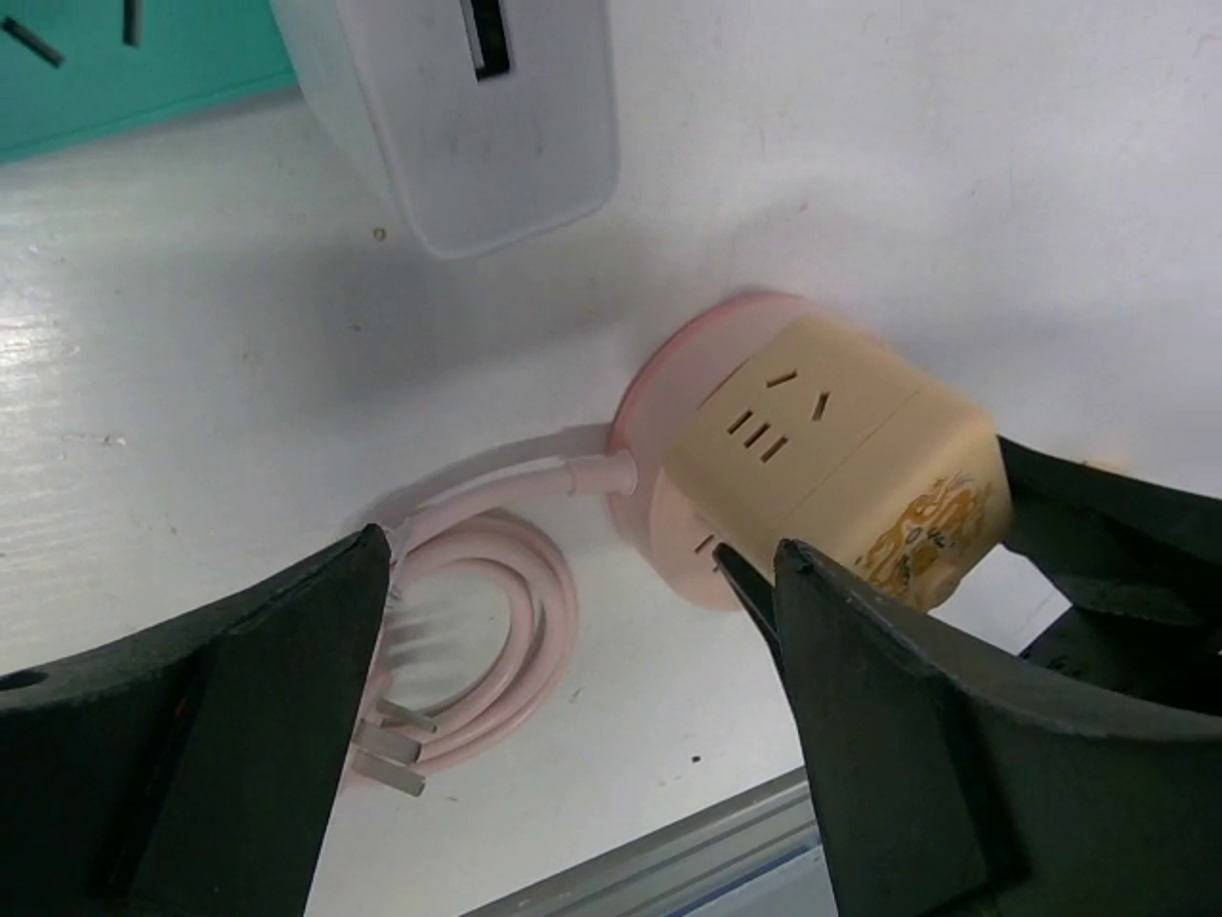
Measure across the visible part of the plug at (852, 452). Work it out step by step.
Real size ~ 9.6 cm
Edges: (626, 448), (1000, 455)
Size in pixels = sqrt((1000 - 626)**2 + (455 - 448)**2) = 374 px
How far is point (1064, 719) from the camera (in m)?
0.064
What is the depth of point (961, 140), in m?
0.236
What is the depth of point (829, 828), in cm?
11.3
